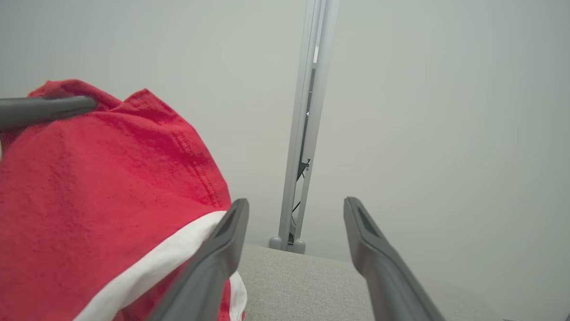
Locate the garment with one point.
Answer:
[96,184]

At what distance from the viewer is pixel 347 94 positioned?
62.9 centimetres

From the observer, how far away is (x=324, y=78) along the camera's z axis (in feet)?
2.07

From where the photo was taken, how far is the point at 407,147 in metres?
0.63

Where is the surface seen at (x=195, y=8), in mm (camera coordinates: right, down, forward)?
(-225, -382, 634)

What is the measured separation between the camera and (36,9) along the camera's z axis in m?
0.68

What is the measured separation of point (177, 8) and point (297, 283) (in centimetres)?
70.7

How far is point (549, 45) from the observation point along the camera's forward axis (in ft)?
1.77

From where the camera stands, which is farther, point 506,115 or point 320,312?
point 506,115

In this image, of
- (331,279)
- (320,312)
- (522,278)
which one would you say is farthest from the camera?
(522,278)

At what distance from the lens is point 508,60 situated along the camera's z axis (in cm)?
56.0

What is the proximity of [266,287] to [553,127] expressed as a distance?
802 mm

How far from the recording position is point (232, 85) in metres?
0.66

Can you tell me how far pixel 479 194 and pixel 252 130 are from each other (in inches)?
25.70

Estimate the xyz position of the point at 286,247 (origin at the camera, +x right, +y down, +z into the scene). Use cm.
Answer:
(0.5, 27.6, 73.2)

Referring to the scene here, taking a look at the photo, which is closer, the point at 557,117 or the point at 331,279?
the point at 331,279

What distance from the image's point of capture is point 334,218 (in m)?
0.69

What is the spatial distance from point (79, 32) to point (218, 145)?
48.3 cm
